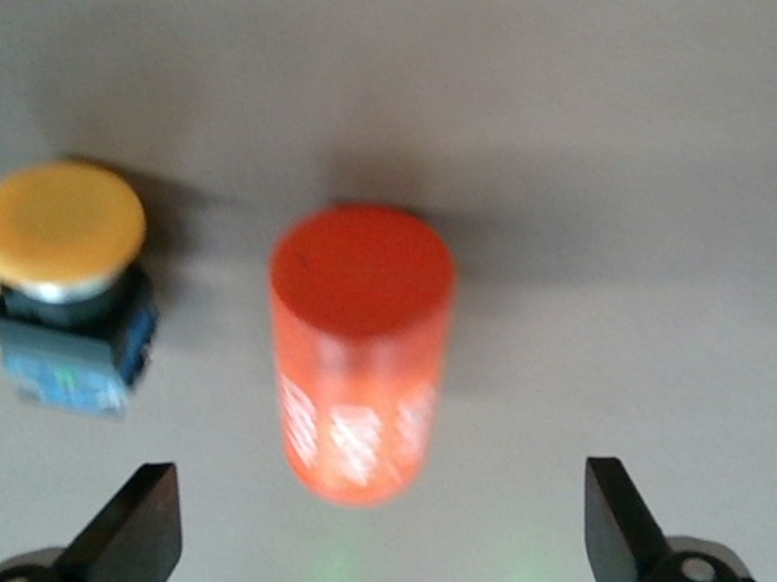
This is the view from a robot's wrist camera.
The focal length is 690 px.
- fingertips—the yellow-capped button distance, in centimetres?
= 10.2
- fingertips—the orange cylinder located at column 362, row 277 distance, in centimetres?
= 4.8
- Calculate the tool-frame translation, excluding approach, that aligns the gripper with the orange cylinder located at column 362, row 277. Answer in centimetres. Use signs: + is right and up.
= -0.6, 4.7
